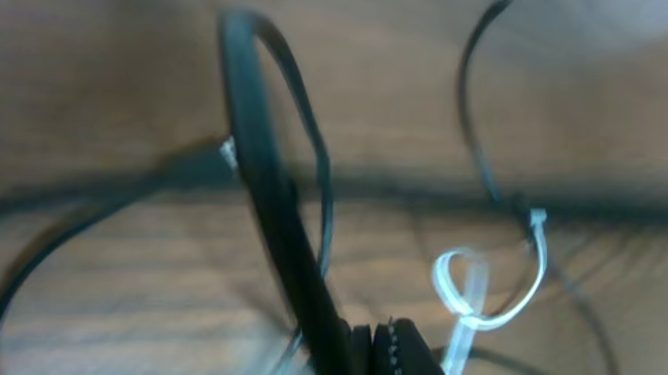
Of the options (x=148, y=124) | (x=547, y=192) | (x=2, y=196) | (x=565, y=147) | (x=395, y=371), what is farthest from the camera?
(x=565, y=147)

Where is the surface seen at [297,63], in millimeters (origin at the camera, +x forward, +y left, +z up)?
(242, 19, 66)

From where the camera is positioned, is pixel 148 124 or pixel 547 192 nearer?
pixel 148 124

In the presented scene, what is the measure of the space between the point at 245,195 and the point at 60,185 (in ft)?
0.24

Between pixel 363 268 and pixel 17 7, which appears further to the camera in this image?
pixel 363 268

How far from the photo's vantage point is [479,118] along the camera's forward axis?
31.4 centimetres

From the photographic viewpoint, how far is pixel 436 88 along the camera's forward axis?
29.4cm

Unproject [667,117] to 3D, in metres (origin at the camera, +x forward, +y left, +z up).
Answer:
(0.489, -0.387, 0.082)

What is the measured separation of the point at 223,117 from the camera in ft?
0.71

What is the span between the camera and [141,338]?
0.615 feet

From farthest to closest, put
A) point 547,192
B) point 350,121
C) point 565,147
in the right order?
point 565,147
point 547,192
point 350,121

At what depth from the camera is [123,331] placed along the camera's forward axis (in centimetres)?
18.5

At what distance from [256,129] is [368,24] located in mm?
103

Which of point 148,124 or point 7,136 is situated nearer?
point 7,136

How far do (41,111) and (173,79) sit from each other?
5.2cm

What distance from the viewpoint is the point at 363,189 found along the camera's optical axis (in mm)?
253

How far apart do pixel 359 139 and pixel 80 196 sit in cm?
13.8

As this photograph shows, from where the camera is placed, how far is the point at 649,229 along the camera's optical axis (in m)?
0.43

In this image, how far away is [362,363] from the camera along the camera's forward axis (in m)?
0.08

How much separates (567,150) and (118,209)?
339 millimetres

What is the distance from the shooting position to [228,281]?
0.21 meters

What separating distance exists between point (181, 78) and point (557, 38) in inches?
12.95

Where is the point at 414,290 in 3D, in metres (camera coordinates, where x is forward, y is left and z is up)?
(0.262, -0.047, -0.061)
